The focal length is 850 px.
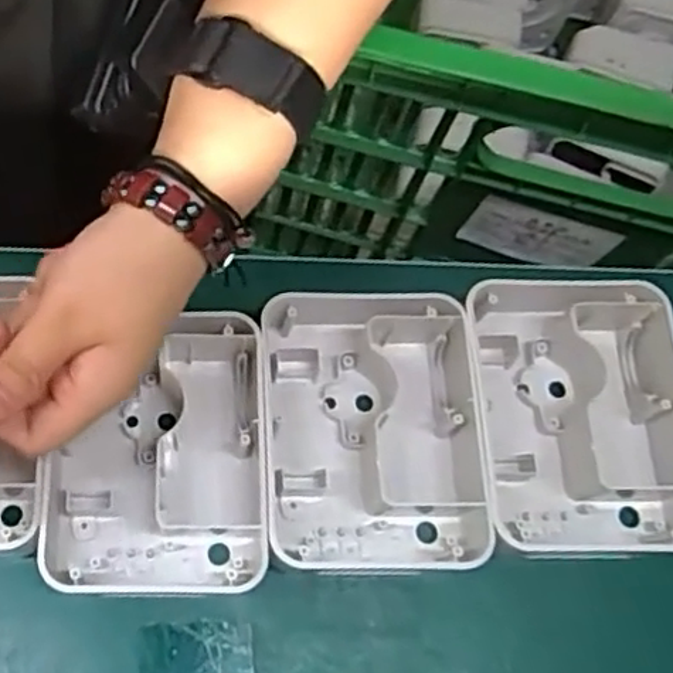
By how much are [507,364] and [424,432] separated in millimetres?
56

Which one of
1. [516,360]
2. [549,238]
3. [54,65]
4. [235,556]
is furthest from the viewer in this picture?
[549,238]

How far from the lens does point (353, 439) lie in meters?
0.42

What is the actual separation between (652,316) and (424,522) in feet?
0.48

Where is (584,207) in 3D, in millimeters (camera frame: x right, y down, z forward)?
(142, -76, 532)

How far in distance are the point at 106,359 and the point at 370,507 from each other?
0.17 metres

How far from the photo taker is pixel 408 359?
1.453 feet

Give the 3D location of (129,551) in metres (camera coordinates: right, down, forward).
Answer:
(-0.097, 0.101, 0.387)

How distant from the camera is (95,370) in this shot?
0.29 meters

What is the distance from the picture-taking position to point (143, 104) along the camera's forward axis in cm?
33.4

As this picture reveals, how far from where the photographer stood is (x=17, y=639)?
37.1 cm

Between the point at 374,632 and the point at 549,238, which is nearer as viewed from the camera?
the point at 374,632

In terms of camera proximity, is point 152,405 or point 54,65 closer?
point 54,65

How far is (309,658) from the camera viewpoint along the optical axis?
39.1 cm

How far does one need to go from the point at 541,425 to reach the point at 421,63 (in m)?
0.19

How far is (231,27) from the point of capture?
0.987 ft

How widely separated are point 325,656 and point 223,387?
0.13 m

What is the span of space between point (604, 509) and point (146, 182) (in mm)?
270

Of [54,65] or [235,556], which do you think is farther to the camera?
[235,556]

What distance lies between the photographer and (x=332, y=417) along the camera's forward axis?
42.6 centimetres

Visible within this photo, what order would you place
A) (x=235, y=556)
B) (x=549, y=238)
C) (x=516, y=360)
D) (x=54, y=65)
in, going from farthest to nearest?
(x=549, y=238) > (x=516, y=360) > (x=235, y=556) > (x=54, y=65)

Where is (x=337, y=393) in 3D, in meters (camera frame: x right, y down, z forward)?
(-0.001, 0.028, 0.431)

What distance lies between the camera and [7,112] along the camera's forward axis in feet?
1.21
